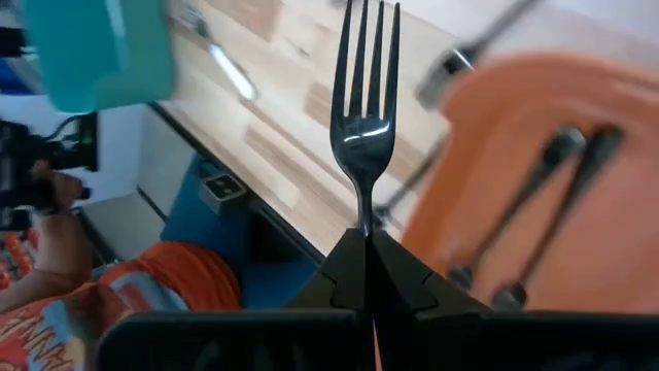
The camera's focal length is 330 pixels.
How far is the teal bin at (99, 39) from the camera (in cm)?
48.6
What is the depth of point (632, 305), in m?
0.229
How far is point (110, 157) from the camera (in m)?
1.863
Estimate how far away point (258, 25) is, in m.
0.377
